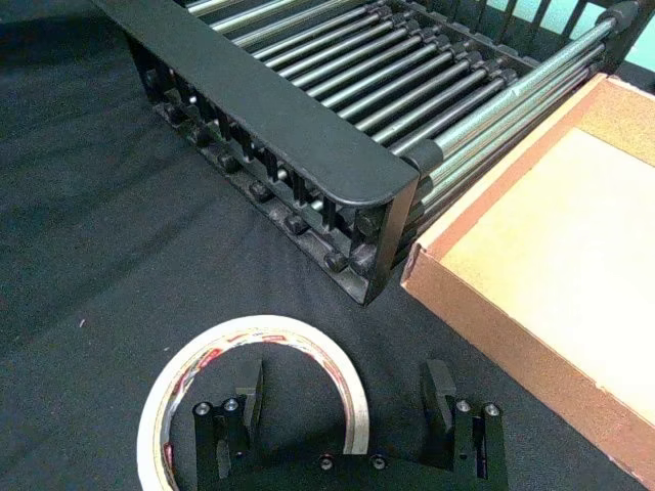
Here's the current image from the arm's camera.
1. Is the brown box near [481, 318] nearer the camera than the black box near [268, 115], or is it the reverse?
The black box
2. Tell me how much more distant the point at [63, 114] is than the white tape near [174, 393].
115 millimeters
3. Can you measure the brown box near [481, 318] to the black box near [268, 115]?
123 millimeters
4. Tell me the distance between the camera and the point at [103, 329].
193 millimeters
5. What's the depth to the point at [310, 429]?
170 millimeters
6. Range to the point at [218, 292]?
207 millimeters
